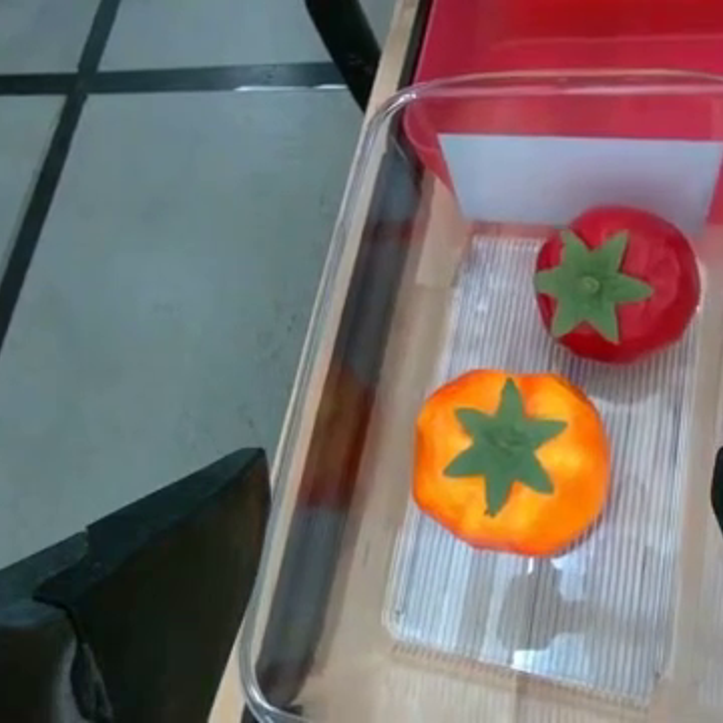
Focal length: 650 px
(1) If the right side of the image is trimmed away right up to the gripper, is the red pepper at (615, 282) removed?
Solution: Yes.
(2) In a y-up frame laid over the photo, is the y component of the offset vector from the orange pepper at (509, 460) toward the red pepper at (615, 282) positive or negative?
Solution: Positive.
(3) Would the test x > width / 2 evaluate to true for the orange pepper at (509, 460)?
Solution: Yes.
